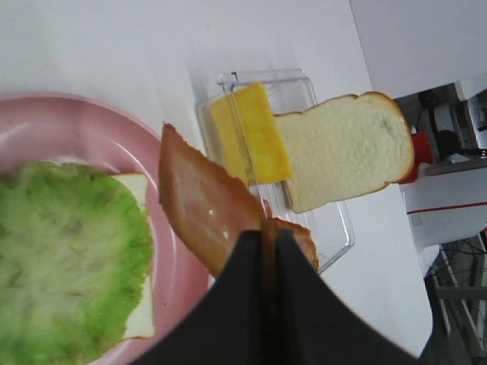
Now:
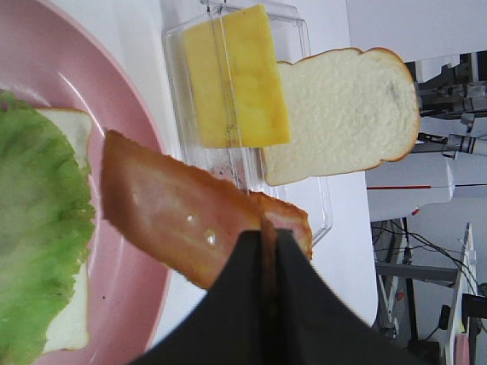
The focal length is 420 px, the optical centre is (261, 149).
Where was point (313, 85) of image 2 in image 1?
[320, 128]
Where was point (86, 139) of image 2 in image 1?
[144, 191]
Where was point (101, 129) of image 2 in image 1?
[154, 183]
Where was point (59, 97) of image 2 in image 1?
[125, 166]
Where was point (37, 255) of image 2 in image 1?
[117, 270]
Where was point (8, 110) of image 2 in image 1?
[95, 178]
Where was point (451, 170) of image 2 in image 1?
out of view
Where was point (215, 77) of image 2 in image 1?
[233, 134]
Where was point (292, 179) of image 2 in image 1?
[314, 206]
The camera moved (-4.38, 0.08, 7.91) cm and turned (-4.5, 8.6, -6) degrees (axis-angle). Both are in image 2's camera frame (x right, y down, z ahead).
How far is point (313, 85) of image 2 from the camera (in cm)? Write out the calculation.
Same point in image 1: (320, 128)
Lens distortion: small
Without the rotation = (320, 128) rotated by (4.5, -8.6, 6) degrees = (260, 98)
Disparity in x = 260 − 313 = -53 px
Pixels from centre = 260 − 261 = -1 px
Depth = (focal length × move right − pixels from centre × move ahead) / disparity = (420 × (-4.38) − (-1) × 7.91) / (-53) = (-1839.6 − (-7.91)) / (-53) = -1831.69 / (-53) = 34.6 cm
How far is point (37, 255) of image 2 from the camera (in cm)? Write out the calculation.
Same point in image 1: (117, 270)
Lens distortion: small
Without the rotation = (117, 270) rotated by (4.5, -8.6, 6) degrees = (35, 222)
Disparity in y = 222 − 255 = -33 px
Pixels from centre = 222 − 149 = 73 px
Depth = (focal length × move down − pixels from centre × move ahead) / disparity = (420 × 0.08 − 73 × 7.91) / (-33) = (33.6 − 577.43) / (-33) = -543.83 / (-33) = 16.5 cm
